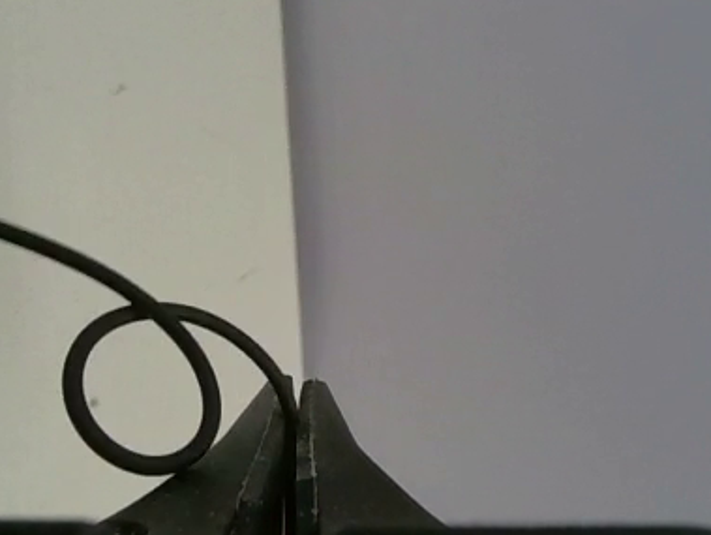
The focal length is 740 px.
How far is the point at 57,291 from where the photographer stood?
0.451m

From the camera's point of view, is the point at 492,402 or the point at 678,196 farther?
the point at 492,402

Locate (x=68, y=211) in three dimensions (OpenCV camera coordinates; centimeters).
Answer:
(-18.0, -3.5, 45.6)

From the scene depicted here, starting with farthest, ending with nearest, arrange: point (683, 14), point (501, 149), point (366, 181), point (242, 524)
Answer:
point (366, 181)
point (501, 149)
point (683, 14)
point (242, 524)

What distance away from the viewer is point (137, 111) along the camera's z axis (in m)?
0.498

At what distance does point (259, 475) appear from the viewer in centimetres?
9.3

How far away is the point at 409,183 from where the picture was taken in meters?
0.582

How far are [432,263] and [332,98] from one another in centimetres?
16.0

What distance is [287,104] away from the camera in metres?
0.635

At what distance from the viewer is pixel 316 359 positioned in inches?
25.95

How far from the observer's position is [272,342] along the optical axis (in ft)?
2.047

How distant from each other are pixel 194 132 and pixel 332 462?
47.3 centimetres

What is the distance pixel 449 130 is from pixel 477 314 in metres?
0.139

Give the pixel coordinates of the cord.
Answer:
(128,389)

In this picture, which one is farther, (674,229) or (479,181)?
(479,181)

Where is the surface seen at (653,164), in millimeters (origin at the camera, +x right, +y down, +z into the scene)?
(190, -65, 481)

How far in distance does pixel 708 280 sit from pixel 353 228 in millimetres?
271

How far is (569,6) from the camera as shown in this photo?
19.58 inches
